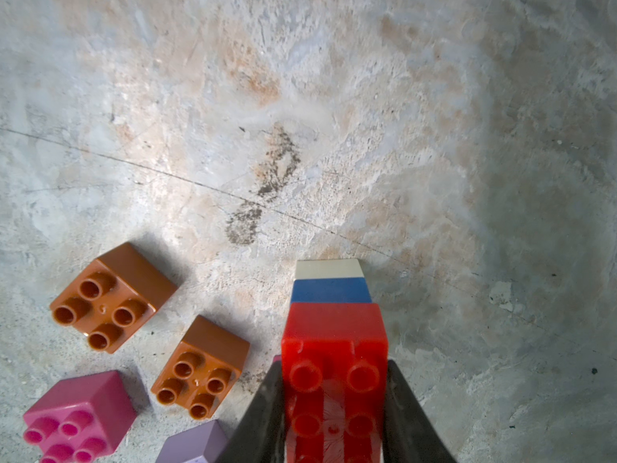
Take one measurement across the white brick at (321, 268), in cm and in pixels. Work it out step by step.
True span ≈ 3.0 cm
Opposite edges: (295, 270), (361, 267)
Span in the image = √((361 - 295)² + (270 - 267)²) = 66 px
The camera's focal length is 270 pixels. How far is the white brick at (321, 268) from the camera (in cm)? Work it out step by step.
Depth = focal length · true span / span in the image = 270 · 3.0 / 66 = 12.3 cm
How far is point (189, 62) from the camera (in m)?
0.11
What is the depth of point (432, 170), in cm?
12.8
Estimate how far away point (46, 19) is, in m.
0.10
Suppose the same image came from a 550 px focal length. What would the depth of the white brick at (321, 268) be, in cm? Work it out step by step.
Depth = focal length · true span / span in the image = 550 · 3.0 / 66 = 25.0 cm
